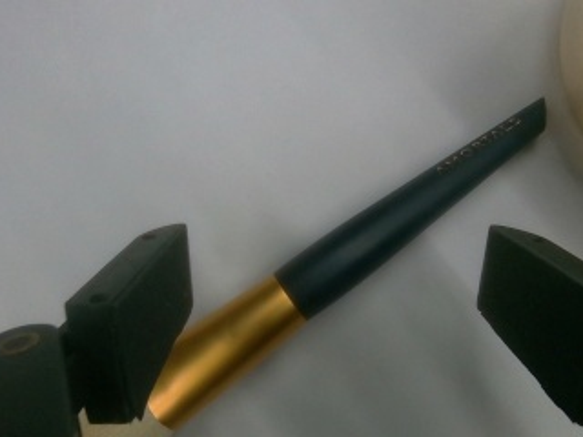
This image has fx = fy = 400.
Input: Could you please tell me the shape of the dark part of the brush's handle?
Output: Long and tapered, with a slanted end
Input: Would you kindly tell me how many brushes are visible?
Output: There is one brush visible.
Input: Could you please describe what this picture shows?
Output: A makeup brush with a dark tapered handle and a gold metal collar lies diagonally on a pale surface, between the dark fingers of a gripper.
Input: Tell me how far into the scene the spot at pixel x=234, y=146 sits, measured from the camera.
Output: 12.8 centimeters
